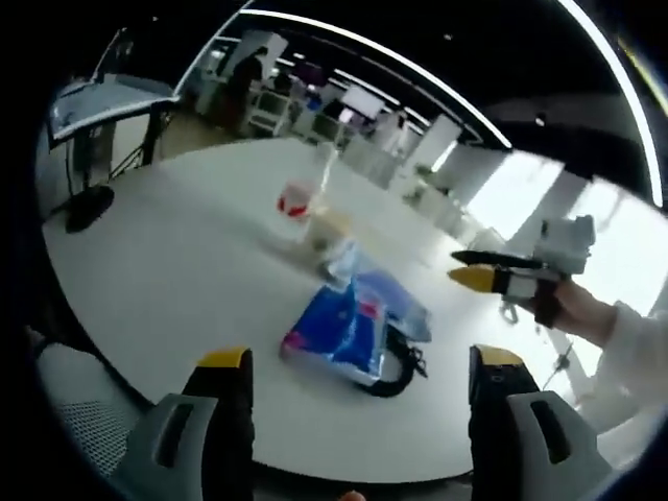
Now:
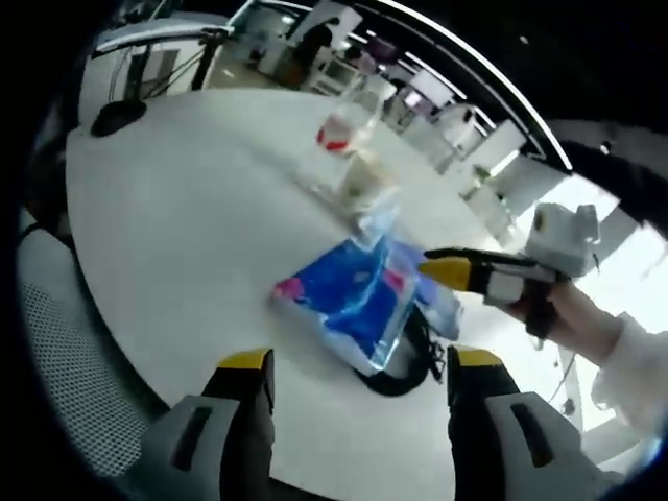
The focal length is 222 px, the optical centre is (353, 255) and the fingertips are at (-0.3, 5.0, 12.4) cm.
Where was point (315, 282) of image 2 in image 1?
[311, 330]
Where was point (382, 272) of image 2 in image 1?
[358, 306]
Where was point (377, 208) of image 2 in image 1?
[341, 253]
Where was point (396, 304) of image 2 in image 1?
[374, 328]
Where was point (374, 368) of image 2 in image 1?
[373, 380]
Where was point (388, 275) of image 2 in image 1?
[363, 307]
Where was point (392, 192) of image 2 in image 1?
[351, 238]
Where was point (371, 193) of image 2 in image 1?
[335, 245]
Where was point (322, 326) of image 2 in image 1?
[329, 362]
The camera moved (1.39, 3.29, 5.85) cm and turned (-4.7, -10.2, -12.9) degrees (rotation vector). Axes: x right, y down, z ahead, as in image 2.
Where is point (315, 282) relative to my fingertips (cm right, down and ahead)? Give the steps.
Same point in image 1: (311, 330)
Lens distortion: too large to triangulate
Depth by eye ~ 19.7 cm
Right of the camera = (x - centre x) * depth / focal length = (315 - 353) * 19.7 / 222 = -3.4 cm
Down from the camera = (y - centre y) * depth / focal length = (282 - 255) * 19.7 / 222 = 2.4 cm
Offset = (right, down, depth) - fingertips = (-3.4, 2.4, 19.7) - (-0.3, 5.0, 12.4) = (-3.1, -2.6, 7.3) cm
Would the fingertips close on that exact spot? no
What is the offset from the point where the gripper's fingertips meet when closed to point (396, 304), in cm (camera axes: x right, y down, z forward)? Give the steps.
Same point in image 1: (374, 328)
Lens distortion: too large to triangulate
Depth by eye ~ 20.6 cm
Right of the camera = (x - centre x) * depth / focal length = (396 - 353) * 20.6 / 222 = 4.0 cm
Down from the camera = (y - centre y) * depth / focal length = (304 - 255) * 20.6 / 222 = 4.5 cm
Offset = (right, down, depth) - fingertips = (4.0, 4.5, 20.6) - (-0.3, 5.0, 12.4) = (4.3, -0.5, 8.2) cm
Would the fingertips close on that exact spot? no
